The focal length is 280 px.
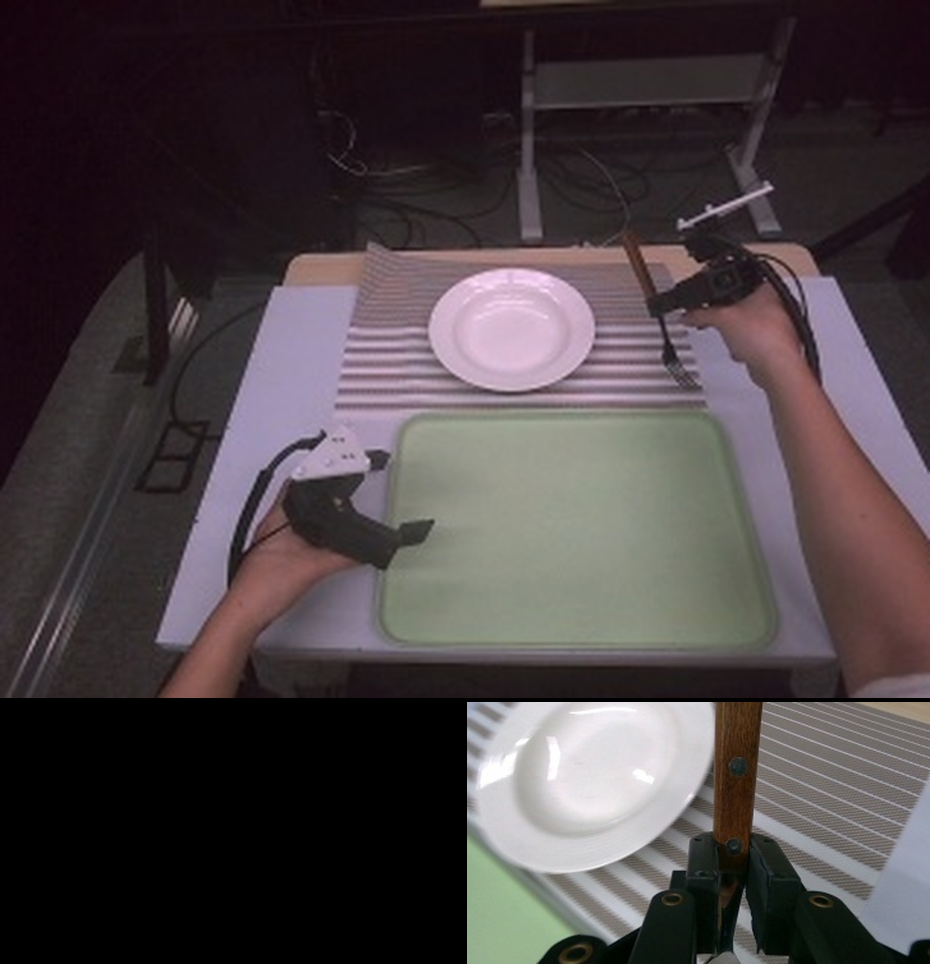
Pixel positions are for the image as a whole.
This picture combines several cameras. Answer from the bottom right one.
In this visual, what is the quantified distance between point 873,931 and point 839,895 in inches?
1.10

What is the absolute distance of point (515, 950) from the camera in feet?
0.709

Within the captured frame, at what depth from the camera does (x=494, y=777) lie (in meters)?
0.245

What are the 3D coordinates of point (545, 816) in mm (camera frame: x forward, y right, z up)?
(237, -129, 14)

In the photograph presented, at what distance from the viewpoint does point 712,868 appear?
7.6 cm

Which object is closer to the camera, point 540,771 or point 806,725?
point 806,725

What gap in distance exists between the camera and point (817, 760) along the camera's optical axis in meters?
0.220

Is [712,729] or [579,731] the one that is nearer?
[712,729]

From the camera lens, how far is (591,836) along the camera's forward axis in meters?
0.209

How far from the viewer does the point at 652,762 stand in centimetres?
24.3

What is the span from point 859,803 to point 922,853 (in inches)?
2.02

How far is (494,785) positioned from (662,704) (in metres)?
0.162

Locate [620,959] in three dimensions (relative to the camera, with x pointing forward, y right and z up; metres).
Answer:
(0.062, -0.017, -0.029)

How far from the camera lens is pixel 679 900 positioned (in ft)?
0.227

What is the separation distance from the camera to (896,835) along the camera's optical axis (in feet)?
0.616

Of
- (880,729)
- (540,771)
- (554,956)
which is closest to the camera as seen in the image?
(554,956)

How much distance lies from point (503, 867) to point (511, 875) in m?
0.012
